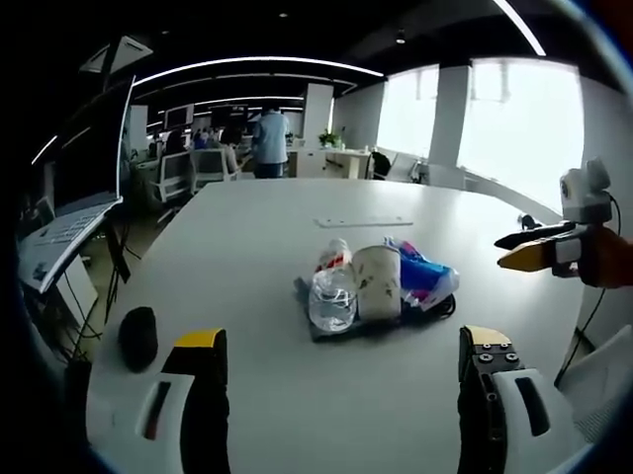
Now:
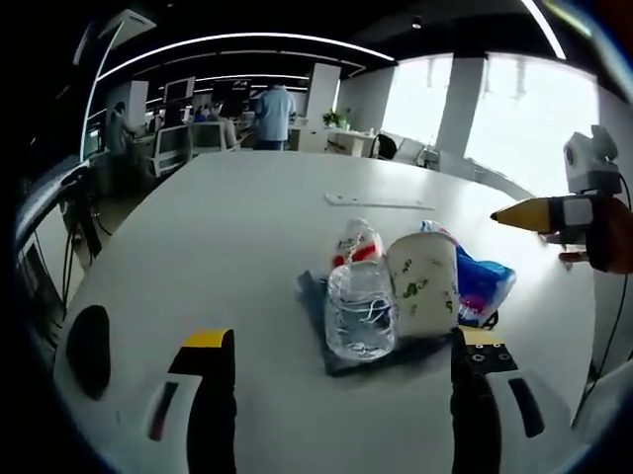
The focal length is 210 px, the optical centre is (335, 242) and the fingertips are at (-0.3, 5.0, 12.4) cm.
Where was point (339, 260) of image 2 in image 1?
[320, 268]
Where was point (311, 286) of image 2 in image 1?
[303, 287]
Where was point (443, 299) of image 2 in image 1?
[384, 289]
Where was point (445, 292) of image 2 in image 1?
[386, 284]
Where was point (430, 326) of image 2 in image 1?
[379, 308]
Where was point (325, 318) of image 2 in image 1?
[309, 306]
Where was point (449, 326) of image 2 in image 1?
[395, 309]
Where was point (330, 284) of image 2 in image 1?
[314, 284]
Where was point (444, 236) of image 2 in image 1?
[387, 247]
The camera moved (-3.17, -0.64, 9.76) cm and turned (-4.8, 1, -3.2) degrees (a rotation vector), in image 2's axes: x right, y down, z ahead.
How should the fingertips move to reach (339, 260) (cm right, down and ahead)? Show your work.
Same point in image 1: (320, 268)
Lens distortion: small
Corrected for the turn = (320, 268) rotated by (4.8, -1, 3.2) degrees = (315, 249)
Disparity in x = 315 − 339 = -24 px
Pixels from centre = 315 − 335 = -20 px
Depth = (focal length × move right − pixels from centre × move ahead) ÷ disparity = (210 × (-3.17) − (-20) × 9.76) ÷ (-24) = (-665.7 − (-195.2)) ÷ (-24) = -470.5 ÷ (-24) = 19.6 cm
Right of the camera = (x − centre x) × depth ÷ focal length = (339 − 335) × 19.6 ÷ 210 = 0.4 cm
Down from the camera = (y − centre y) × depth ÷ focal length = (260 − 242) × 19.6 ÷ 210 = 1.7 cm
From the fingertips = (right, down, depth) − fingertips = (0.4, 1.7, 19.6) − (-0.3, 5.0, 12.4) = (0.7, -3.3, 7.2) cm
Is that point where the fingertips would close? no
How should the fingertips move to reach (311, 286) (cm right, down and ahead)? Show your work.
Same point in image 1: (303, 287)
Lens distortion: small
Corrected for the turn = (303, 287) rotated by (4.8, -1, 3.2) degrees = (298, 267)
Disparity in y = 267 − 286 = -19 px
Pixels from centre = 267 − 242 = 25 px
Depth = (focal length × move down − pixels from centre × move ahead) ÷ disparity = (210 × (-0.64) − 25 × 9.76) ÷ (-19) = (-134.4 − 244) ÷ (-19) = -378.4 ÷ (-19) = 19.9 cm
Right of the camera ≈ -2.4 cm
Down from the camera ≈ 4.3 cm
From the fingertips = (right, down, depth) − fingertips = (-2.4, 4.3, 19.9) − (-0.3, 5.0, 12.4) = (-2.1, -0.7, 7.5) cm
Is that point where the fingertips would close? no
